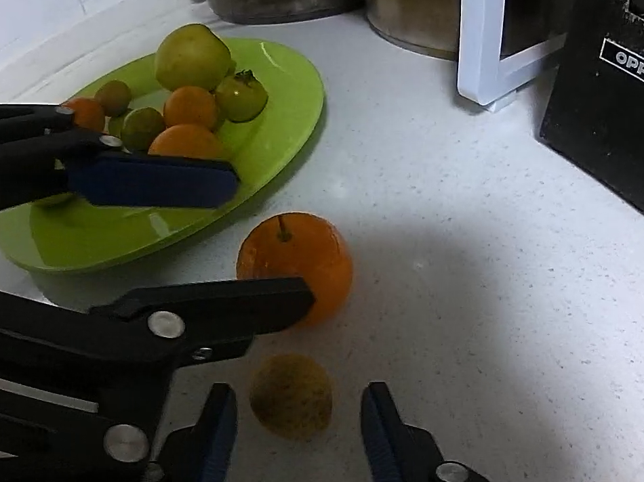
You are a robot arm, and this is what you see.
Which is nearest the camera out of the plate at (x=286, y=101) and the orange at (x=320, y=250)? The orange.
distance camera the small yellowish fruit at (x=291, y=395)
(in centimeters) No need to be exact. 12 centimeters.
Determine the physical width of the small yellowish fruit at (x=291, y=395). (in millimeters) 25 millimeters.
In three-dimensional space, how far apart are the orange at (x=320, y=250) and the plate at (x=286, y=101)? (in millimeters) 123 millimeters.
